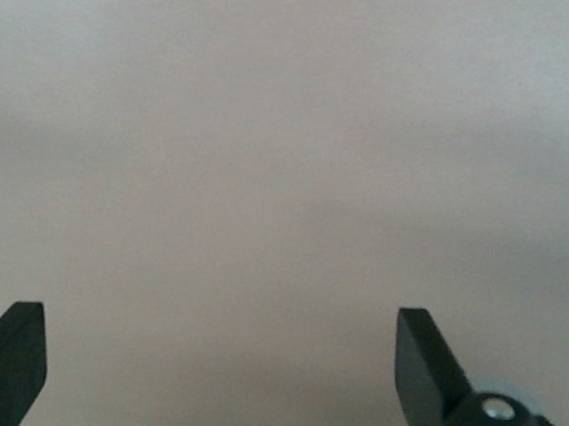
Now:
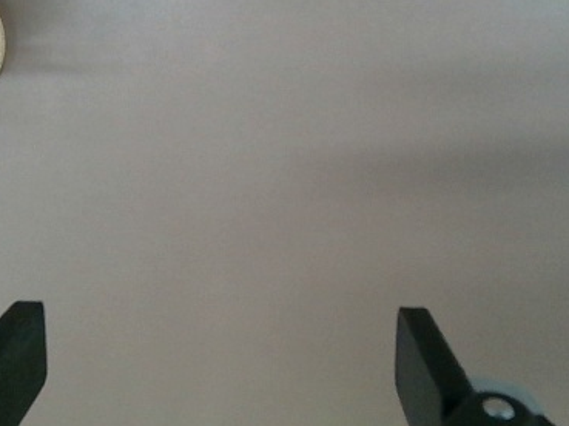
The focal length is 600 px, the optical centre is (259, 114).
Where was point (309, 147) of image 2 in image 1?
[15, 214]
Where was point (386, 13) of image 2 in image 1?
[134, 80]
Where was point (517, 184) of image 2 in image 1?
[250, 317]
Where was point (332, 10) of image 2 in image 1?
[72, 61]
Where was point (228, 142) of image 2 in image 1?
out of view
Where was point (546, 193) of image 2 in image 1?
[282, 336]
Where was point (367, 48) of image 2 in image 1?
[104, 116]
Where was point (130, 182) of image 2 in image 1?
out of view
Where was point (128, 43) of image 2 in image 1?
out of view
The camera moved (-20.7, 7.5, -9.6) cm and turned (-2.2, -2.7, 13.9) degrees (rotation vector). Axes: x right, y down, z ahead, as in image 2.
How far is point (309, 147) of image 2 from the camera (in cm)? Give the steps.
Same point in image 1: (15, 214)
Lens distortion: small
With the camera's turn undone = (15, 214) rotated by (2.2, 2.7, -13.9) degrees = (76, 240)
Parallax in x = 76 − 309 = -233 px
Pixels from centre = 76 − 259 = -183 px
Depth = (focal length × move right − pixels from centre × move ahead) / parallax = (600 × (-20.7) − (-183) × (-9.6)) / (-233) = (-12420 − 1756.8) / (-233) = -14176.8 / (-233) = 60.8 cm
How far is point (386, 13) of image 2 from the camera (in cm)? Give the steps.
Same point in image 1: (134, 80)
Lens distortion: small
With the camera's turn undone = (134, 80) rotated by (2.2, 2.7, -13.9) degrees = (156, 85)
Parallax in x = 156 − 386 = -230 px
Pixels from centre = 156 − 259 = -103 px
Depth = (focal length × move right − pixels from centre × move ahead) / parallax = (600 × (-20.7) − (-103) × (-9.6)) / (-230) = (-12420 − 988.8) / (-230) = -13408.8 / (-230) = 58.3 cm
